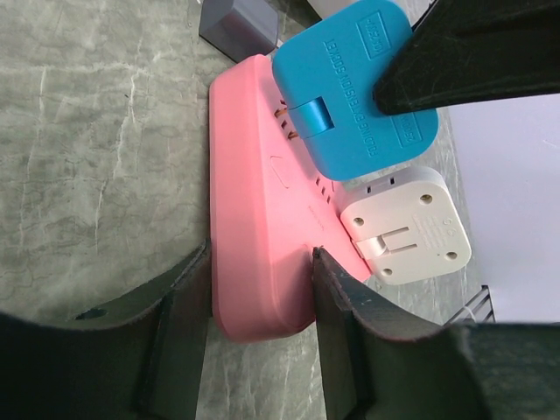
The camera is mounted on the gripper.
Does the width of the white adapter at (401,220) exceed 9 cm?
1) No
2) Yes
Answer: 1) No
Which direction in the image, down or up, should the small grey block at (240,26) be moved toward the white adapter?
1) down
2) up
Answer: 1) down
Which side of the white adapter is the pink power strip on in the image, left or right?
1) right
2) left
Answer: 2) left
